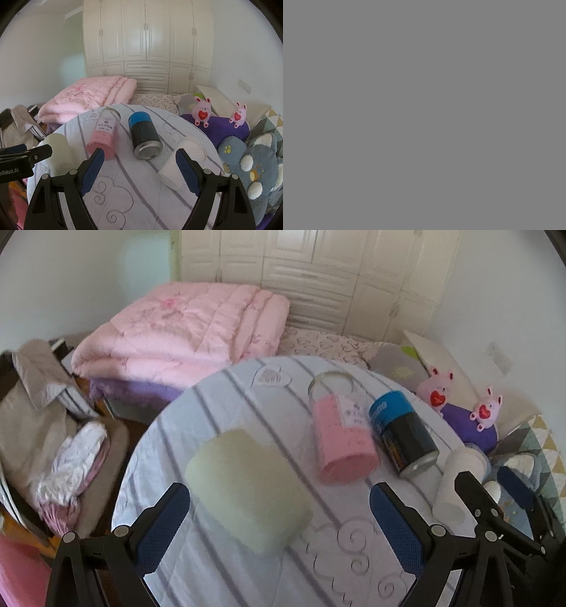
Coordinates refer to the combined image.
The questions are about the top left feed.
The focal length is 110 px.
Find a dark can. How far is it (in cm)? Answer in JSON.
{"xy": [145, 136], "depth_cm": 22.1}
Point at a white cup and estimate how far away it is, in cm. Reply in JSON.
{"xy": [171, 172], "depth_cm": 16.2}
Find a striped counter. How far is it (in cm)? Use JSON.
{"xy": [141, 194], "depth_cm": 17.3}
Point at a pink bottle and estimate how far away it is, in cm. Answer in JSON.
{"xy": [104, 134], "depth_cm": 22.4}
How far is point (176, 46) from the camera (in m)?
1.373
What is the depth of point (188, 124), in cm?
33.0
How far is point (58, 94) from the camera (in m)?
1.075
